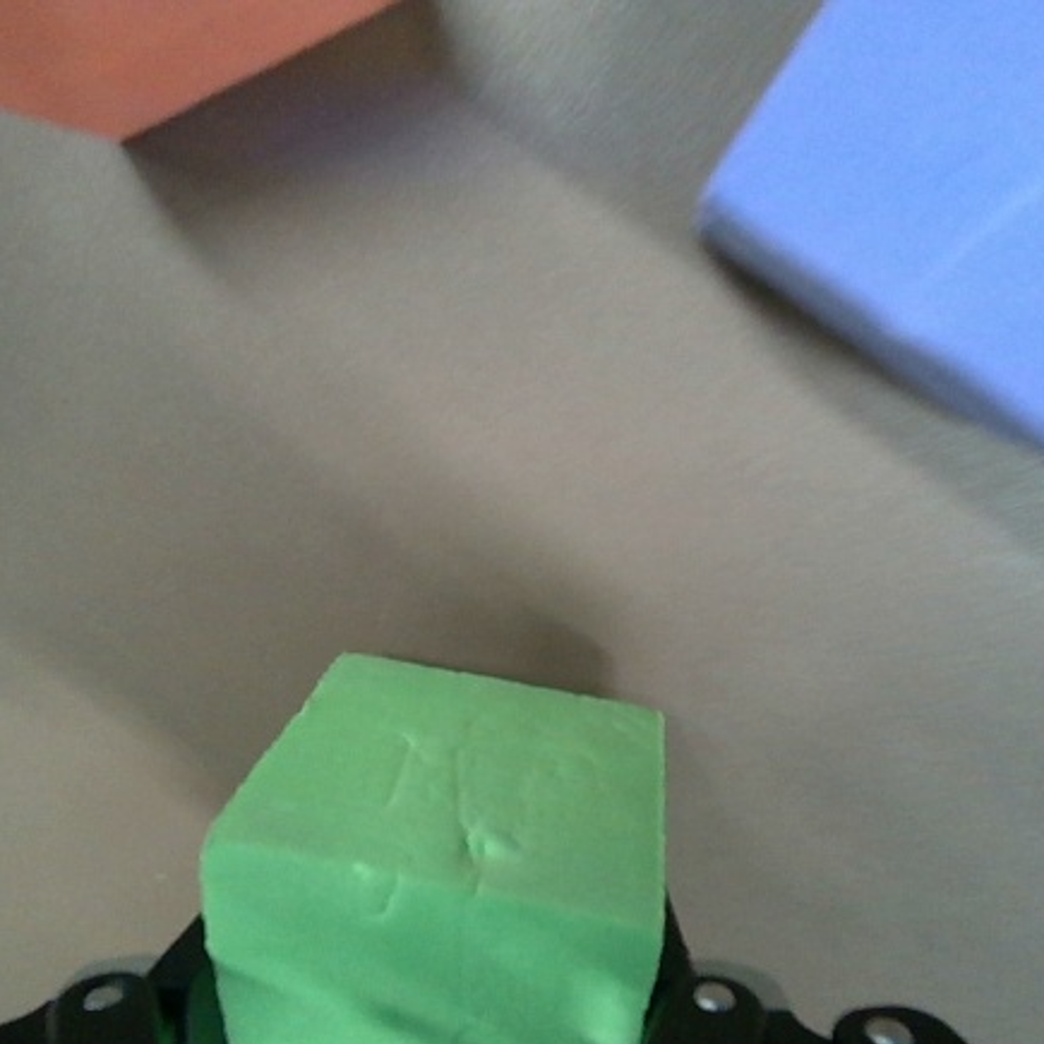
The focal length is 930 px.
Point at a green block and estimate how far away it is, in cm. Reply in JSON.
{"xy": [435, 898], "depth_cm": 11.3}
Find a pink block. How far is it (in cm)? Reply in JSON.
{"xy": [109, 70], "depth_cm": 13.6}
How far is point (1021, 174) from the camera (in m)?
0.094
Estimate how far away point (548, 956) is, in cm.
11.3
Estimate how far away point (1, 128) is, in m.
0.169
